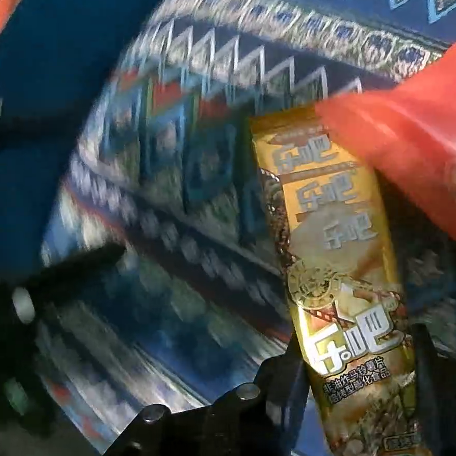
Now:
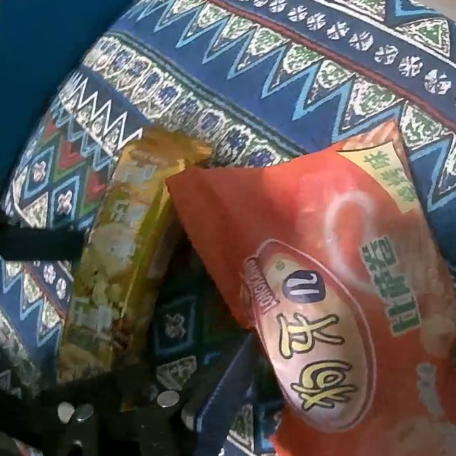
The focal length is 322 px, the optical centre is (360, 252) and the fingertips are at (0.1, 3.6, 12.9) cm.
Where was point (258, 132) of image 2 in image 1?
[400, 35]
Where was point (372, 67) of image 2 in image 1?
out of view
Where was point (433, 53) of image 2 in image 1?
out of view
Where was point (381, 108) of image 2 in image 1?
out of view
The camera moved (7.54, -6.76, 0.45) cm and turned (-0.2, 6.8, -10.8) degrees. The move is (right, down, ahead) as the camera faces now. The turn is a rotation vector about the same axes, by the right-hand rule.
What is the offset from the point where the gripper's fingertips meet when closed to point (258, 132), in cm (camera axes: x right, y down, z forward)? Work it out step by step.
Same point in image 1: (400, 35)
Lens distortion: too large to triangulate
Estimated depth ≈ 14.6 cm
Right of the camera ≈ -5.0 cm
Down from the camera ≈ -5.9 cm
Offset = (right, down, depth) - fingertips = (-5.0, -5.9, 14.6) - (0.1, 3.6, 12.9) = (-5.1, -9.5, 1.7) cm
Between the fingers? no
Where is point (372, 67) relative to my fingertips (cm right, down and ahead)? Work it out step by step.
Same point in image 1: out of view, so can't triangulate
Estimated depth ≈ 13.6 cm
Right of the camera ≈ 0.6 cm
Down from the camera ≈ -8.9 cm
Offset = (right, down, depth) - fingertips = (0.6, -8.9, 13.6) - (0.1, 3.6, 12.9) = (0.5, -12.5, 0.7) cm
Between the fingers? no
